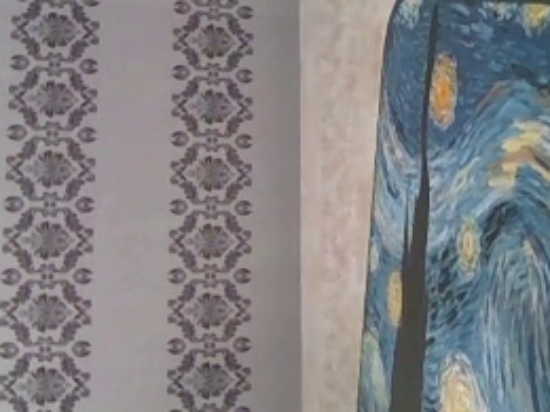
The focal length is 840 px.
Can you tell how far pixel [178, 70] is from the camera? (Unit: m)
0.756
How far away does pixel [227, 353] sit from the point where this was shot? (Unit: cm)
73.5
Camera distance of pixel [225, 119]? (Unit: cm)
75.7
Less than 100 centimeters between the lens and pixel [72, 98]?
yep
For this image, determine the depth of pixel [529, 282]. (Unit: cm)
10.5
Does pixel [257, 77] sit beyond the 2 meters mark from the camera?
nope
